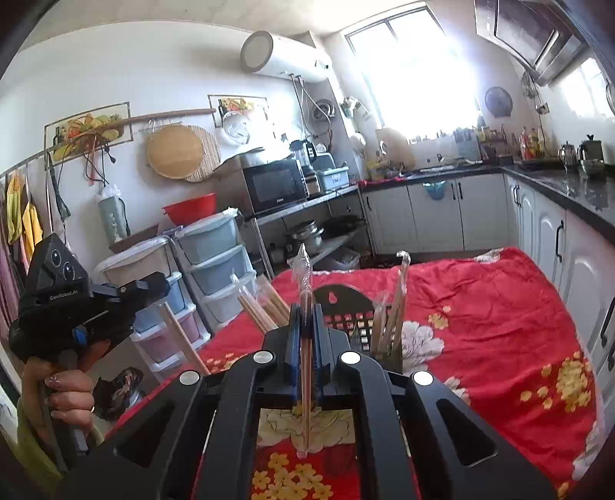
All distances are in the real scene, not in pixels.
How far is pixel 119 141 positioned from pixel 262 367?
1.49 m

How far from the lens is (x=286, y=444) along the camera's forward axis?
23.6 centimetres

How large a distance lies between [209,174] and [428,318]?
141.5cm

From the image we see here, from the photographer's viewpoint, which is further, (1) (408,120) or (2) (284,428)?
(1) (408,120)

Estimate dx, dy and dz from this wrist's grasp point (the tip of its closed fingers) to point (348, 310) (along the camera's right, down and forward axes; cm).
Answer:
(5.7, 4.1, 18.2)

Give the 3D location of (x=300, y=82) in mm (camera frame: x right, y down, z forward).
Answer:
(-42, -1549, 1737)

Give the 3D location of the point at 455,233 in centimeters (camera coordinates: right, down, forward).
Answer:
(120.8, -16.1, 162.4)

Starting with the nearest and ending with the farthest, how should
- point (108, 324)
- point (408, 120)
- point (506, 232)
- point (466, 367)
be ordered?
1. point (108, 324)
2. point (466, 367)
3. point (506, 232)
4. point (408, 120)

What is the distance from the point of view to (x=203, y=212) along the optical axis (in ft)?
3.43

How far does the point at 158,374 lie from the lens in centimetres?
80.0

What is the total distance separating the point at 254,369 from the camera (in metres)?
0.07

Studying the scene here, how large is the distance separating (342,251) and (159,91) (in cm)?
181.0

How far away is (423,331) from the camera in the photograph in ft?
1.20

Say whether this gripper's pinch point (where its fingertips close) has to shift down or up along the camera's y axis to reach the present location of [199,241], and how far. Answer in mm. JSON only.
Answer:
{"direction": "up", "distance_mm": 89}

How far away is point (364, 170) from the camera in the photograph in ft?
7.58

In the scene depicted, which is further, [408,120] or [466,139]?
[408,120]

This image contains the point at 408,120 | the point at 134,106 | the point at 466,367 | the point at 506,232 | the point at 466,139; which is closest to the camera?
the point at 466,367

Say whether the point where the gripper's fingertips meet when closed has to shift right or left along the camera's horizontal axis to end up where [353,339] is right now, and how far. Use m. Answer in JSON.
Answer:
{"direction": "right", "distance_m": 0.067}

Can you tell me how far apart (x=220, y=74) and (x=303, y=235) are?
57.98 inches

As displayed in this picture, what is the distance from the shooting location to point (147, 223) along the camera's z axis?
1080 millimetres

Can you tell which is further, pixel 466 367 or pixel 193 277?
pixel 193 277

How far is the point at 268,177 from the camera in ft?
4.12

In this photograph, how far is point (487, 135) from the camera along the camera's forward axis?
4.739 ft

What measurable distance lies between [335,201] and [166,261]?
1.67 m

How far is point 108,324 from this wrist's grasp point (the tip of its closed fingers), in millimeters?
192

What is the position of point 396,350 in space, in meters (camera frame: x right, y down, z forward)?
(0.102, 0.108, 0.233)

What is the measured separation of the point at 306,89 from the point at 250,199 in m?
1.62
